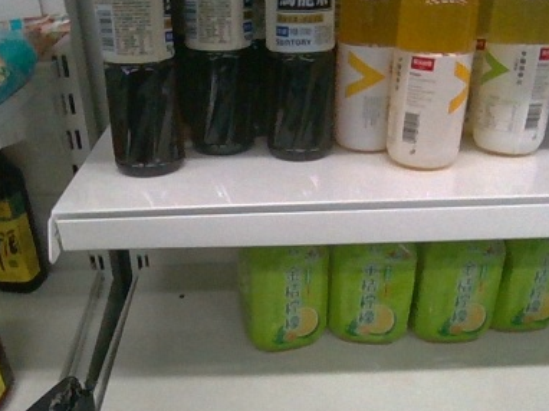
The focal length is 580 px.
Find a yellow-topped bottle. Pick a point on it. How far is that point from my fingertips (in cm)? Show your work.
Where the fingertips would meet: pixel (321, 390), depth ~ 10.0 cm
Yellow-topped bottle: pixel (436, 38), depth ~ 46.9 cm
Forward = object depth - fingertip depth = 46.9 - 10.0 = 36.9 cm
Right of the fingertips ~ 12.5 cm
Down from the fingertips ~ -20.2 cm
Total distance = sqrt(forward**2 + right**2 + down**2) = sqrt(36.9**2 + 12.5**2 + (-20.2)**2) = 43.9 cm
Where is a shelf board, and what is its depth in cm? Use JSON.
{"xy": [371, 204], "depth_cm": 47.7}
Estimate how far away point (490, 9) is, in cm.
51.6
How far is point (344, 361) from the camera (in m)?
0.697
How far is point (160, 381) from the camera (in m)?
0.677
